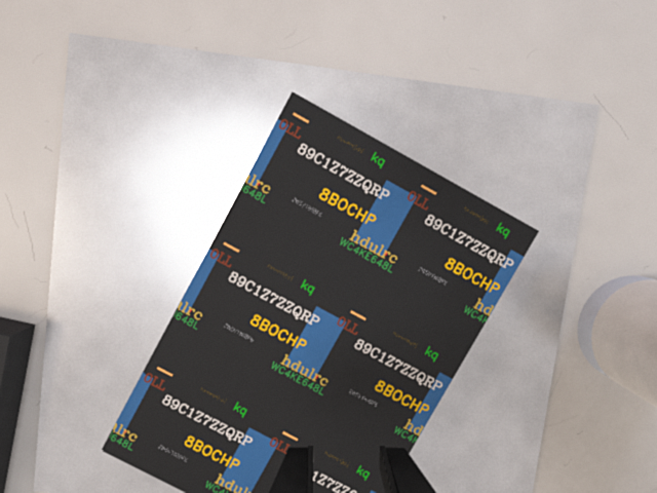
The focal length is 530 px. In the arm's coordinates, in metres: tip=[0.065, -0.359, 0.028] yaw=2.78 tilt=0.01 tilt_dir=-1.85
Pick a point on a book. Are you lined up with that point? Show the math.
Book: at (319, 315)
Spot straight below the gripper: (334, 355)
Error right in the picture: about -0.007 m
Error up in the picture: about 0.019 m
Picture right, in the arm's axes = (cos(yaw), sin(yaw)) = (cos(2.78), sin(2.78)) = (-0.935, 0.354)
Picture up, in the arm's axes = (-sin(yaw), cos(yaw)) = (-0.354, -0.935)
Move = error right * picture right + error up * picture up = -0.007 * (-0.935, 0.354) + 0.019 * (-0.354, -0.935) = (0.000, -0.020) m
New position = tip + move = (0.065, -0.359) + (0.000, -0.020) = (0.065, -0.379) m
Length of the move = sqrt(0.000^2 + (-0.020)^2) = 0.02000 m
Lined up (within 0.02 m)? 0.02000 >= 0.02, so no
